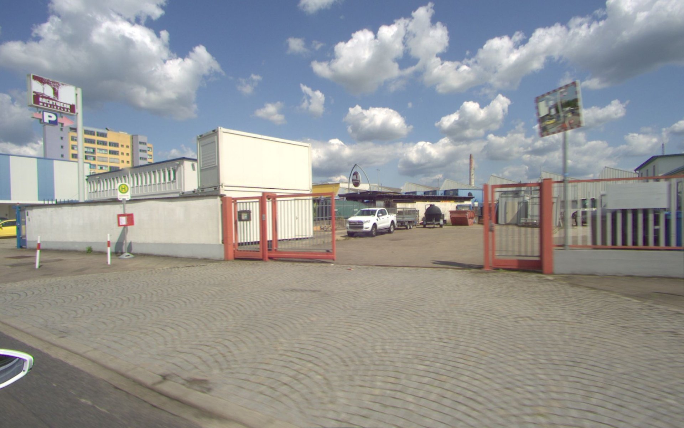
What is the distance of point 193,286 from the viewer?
7.82 m

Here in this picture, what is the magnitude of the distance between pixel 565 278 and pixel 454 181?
67.0m

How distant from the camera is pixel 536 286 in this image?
673 cm

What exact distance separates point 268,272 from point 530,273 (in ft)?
21.2

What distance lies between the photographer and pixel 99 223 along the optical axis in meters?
14.2

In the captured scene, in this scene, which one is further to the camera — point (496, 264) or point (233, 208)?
point (233, 208)

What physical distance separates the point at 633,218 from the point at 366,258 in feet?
22.4

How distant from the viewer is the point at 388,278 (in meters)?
8.13

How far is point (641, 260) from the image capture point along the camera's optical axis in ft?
23.1

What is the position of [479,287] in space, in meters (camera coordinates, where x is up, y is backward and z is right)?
(-1.25, -6.82, 2.67)

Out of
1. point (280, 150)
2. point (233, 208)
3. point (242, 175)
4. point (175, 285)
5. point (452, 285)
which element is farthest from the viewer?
point (280, 150)

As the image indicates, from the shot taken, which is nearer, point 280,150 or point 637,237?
point 637,237

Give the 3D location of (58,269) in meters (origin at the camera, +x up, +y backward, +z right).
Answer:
(-1.43, -10.66, -8.66)

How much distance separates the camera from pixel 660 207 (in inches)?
273

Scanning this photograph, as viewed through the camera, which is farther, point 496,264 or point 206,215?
point 206,215

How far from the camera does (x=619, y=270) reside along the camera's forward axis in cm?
718

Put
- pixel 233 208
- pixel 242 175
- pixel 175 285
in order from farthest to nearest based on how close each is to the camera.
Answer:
pixel 242 175, pixel 233 208, pixel 175 285

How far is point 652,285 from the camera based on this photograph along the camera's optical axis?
644cm

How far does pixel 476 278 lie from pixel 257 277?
205 inches

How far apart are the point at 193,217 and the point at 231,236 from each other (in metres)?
1.66

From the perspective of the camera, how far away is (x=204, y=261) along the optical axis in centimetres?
1160

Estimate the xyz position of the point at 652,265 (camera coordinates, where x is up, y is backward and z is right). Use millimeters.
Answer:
(-854, -6963, 6174)

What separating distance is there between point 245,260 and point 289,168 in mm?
9788
